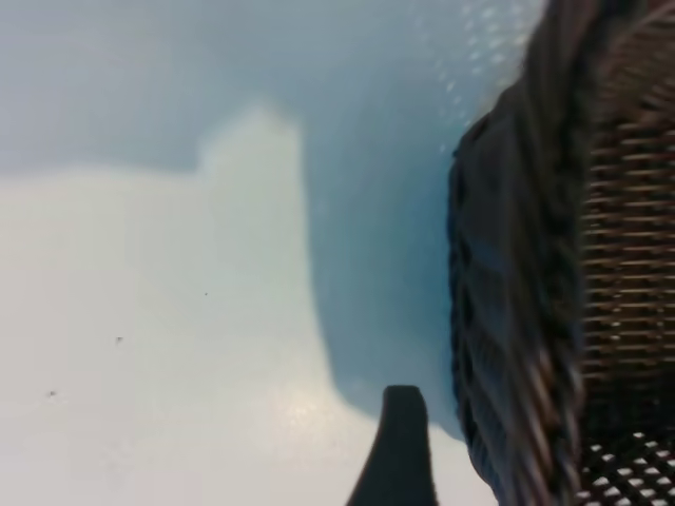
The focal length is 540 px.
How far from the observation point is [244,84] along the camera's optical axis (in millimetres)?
232

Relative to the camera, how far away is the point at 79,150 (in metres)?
0.220

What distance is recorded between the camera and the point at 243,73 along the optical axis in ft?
0.758

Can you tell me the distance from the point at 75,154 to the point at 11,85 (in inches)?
1.27

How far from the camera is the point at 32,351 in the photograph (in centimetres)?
23.5

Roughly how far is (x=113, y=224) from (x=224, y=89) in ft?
0.242

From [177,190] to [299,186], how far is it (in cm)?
5.4

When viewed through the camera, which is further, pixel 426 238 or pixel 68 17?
pixel 426 238

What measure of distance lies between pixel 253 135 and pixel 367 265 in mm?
85

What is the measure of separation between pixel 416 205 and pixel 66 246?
159 mm

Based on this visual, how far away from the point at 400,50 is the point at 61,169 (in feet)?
0.503

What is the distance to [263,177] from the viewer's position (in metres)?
0.246

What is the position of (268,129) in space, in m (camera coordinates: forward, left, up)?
(0.241, 0.033, 0.049)

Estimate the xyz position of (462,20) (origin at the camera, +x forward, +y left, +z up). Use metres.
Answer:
(0.255, -0.055, 0.102)

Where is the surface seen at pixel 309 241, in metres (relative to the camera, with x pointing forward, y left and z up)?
(0.261, 0.017, -0.001)

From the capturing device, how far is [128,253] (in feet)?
0.777

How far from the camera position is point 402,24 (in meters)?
0.246

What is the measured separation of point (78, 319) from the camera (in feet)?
0.779

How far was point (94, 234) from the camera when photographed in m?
0.231
